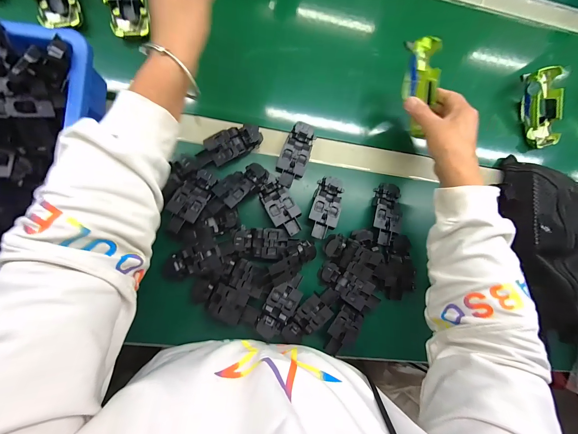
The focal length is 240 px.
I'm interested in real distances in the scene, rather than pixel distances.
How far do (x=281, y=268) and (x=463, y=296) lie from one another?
224 mm

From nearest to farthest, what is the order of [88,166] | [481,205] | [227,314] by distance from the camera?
[88,166] → [481,205] → [227,314]

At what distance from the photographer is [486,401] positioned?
0.719 feet

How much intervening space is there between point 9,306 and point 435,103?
0.52m

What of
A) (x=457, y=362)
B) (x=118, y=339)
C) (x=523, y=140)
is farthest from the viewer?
(x=523, y=140)

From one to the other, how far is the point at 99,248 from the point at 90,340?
81 mm

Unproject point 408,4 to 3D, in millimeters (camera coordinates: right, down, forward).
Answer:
(316, -561, 645)

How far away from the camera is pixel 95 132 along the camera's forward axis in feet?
0.72

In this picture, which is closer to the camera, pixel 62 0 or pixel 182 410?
pixel 182 410

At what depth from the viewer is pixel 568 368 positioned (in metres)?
0.43

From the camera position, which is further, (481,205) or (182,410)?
(481,205)

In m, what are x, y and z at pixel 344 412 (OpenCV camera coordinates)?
(0.049, 0.172, 0.215)

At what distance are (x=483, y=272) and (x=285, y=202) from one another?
0.837 ft

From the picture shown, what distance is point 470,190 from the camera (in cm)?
29.7

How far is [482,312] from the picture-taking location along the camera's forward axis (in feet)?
0.89

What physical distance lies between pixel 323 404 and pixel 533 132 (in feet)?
1.92

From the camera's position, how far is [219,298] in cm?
34.2

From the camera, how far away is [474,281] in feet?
0.92

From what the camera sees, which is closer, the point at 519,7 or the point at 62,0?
the point at 62,0

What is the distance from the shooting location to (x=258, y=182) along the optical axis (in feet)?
1.19

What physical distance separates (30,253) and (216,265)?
0.607ft

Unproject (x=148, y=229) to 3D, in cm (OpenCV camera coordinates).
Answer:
(-14.3, 1.3, 24.9)

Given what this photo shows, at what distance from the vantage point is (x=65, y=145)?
0.22 meters
